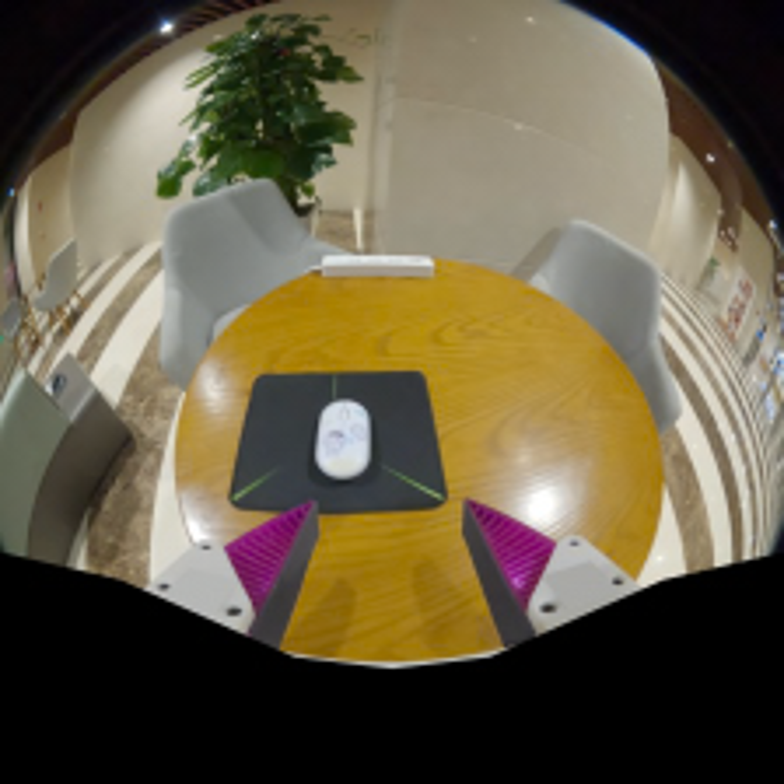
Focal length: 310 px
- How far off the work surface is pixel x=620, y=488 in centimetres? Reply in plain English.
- Pixel x=620, y=488 is 0 cm above the work surface.
